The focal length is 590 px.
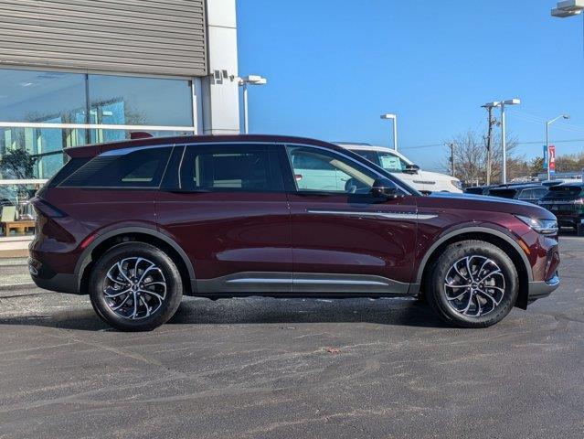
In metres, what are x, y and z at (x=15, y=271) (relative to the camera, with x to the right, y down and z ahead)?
(-4.71, 0.88, 10.06)

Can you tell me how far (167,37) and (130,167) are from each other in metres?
7.61

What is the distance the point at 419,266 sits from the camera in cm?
578

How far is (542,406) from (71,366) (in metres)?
3.61

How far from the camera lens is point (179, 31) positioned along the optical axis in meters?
12.8

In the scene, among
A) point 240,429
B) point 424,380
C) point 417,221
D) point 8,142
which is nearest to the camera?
point 240,429

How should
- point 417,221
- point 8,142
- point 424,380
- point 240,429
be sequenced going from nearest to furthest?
point 240,429
point 424,380
point 417,221
point 8,142

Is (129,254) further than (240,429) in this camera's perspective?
Yes

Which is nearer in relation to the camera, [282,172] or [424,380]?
[424,380]

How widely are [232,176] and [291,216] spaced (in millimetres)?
732

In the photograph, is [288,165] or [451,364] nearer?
[451,364]

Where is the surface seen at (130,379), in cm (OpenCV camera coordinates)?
(-124, 123, 455)

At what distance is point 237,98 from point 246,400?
34.1 ft

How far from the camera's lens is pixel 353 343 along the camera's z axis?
5.43 meters

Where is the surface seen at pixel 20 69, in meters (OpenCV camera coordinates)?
(-5.35, -2.95, 11.66)

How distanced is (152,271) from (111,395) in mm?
1764

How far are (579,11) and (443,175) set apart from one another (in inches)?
189

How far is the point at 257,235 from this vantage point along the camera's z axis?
227 inches

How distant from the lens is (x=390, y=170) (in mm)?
14023

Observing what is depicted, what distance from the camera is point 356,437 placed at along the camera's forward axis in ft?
11.5

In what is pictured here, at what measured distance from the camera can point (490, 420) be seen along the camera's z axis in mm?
3727

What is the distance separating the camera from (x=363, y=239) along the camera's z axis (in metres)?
5.75

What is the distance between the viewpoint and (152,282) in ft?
19.1
